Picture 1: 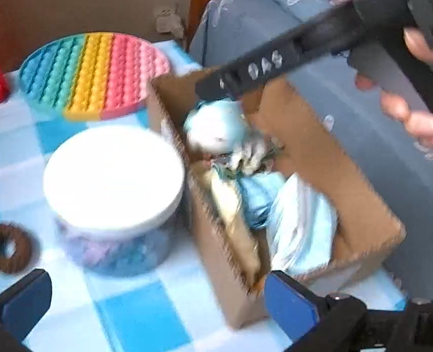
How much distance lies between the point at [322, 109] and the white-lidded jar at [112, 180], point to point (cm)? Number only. 63.9
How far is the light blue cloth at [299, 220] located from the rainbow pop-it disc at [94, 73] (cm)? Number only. 31.8
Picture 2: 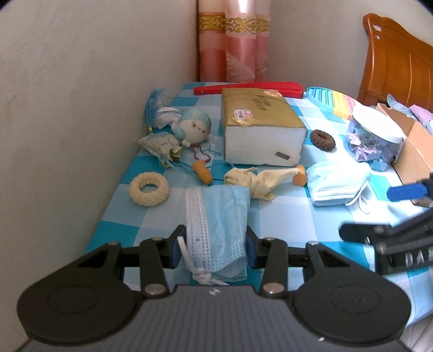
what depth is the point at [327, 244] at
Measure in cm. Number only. 16.5
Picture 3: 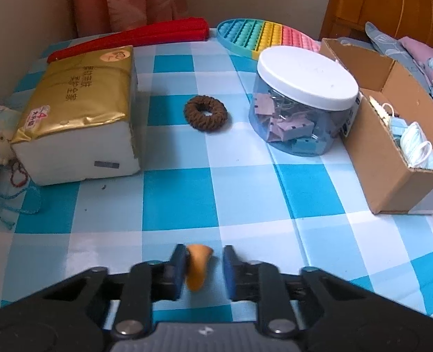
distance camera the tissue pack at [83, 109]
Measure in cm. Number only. 16.5
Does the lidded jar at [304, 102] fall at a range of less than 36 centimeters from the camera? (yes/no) yes
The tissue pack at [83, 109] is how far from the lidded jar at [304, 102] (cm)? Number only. 16.9
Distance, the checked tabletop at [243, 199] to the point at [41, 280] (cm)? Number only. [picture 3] 16.6
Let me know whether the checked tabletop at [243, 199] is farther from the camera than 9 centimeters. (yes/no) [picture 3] yes
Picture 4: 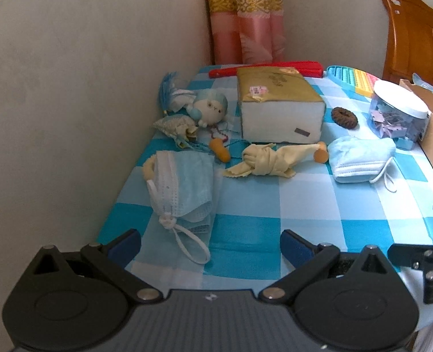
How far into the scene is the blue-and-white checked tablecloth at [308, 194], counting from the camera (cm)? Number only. 18.8
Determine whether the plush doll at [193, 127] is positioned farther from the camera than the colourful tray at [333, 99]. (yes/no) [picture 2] no
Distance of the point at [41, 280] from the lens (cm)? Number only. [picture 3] 14.1
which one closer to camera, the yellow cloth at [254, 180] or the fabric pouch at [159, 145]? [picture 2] yellow cloth
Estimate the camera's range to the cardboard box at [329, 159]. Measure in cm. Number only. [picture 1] 32.5
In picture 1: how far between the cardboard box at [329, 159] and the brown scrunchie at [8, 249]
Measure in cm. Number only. 28.5
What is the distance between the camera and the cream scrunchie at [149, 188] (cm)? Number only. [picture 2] 21.9
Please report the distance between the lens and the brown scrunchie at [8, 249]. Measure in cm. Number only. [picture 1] 27.0
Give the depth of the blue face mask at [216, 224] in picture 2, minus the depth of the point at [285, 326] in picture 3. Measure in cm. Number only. 7.9
